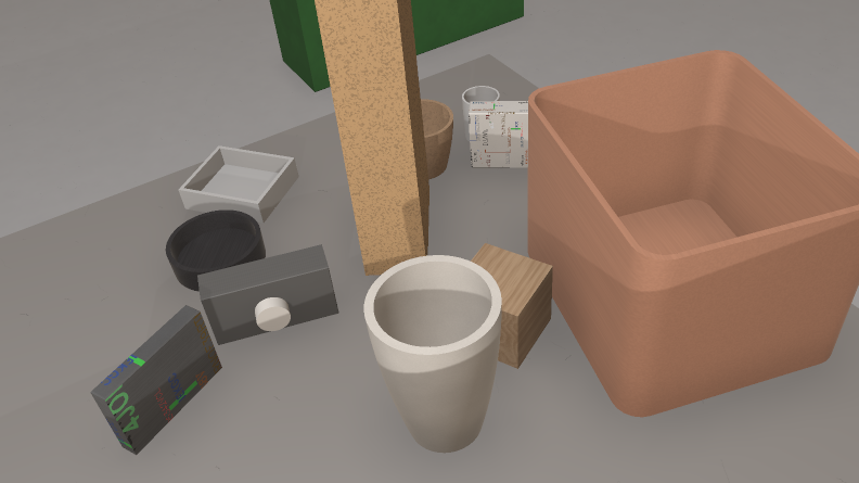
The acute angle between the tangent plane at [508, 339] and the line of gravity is 0 deg.
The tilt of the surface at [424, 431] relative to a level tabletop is 79 deg.
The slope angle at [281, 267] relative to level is 0 deg.
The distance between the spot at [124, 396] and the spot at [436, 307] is 0.178 m.
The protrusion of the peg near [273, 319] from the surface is 0.009 m.
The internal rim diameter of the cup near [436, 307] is 0.060 m.
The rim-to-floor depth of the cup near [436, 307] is 0.097 m.
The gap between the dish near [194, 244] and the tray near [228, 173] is 0.012 m.
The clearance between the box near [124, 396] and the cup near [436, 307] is 0.118 m.
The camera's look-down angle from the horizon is 41 deg.
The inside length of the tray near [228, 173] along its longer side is 0.064 m.
